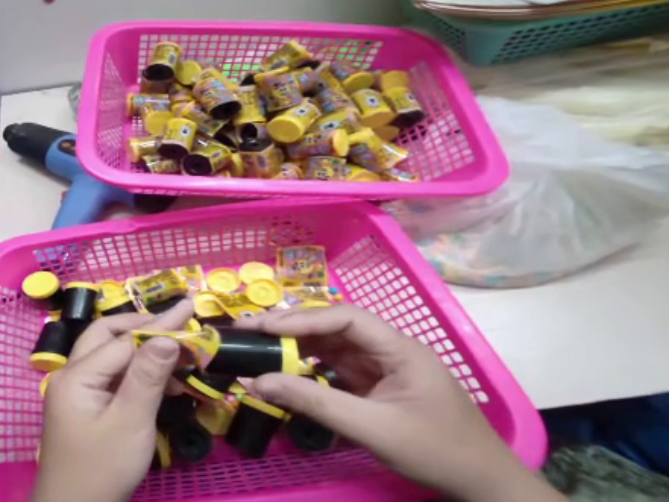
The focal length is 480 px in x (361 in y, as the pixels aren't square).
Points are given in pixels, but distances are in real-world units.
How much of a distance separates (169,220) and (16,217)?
0.838 feet

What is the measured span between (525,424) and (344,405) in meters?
0.170

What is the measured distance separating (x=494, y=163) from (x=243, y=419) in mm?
336

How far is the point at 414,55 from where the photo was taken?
1.767 ft

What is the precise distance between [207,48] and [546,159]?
33.0cm

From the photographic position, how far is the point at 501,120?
0.528 metres

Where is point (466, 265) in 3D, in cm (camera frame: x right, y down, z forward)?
(10.3, 1.3, 51.5)

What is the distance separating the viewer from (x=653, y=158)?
490 millimetres

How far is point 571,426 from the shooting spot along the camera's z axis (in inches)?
27.42

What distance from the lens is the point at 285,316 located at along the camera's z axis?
25.2cm

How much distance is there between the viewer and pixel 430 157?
528 millimetres

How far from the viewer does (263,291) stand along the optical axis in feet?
1.552

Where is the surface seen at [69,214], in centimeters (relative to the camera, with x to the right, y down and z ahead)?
(-26.3, -4.3, 45.4)

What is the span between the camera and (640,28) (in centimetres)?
60.2

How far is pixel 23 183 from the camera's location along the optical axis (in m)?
0.512

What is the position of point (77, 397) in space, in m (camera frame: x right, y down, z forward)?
(-0.114, 0.094, 0.216)

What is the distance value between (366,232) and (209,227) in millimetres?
133
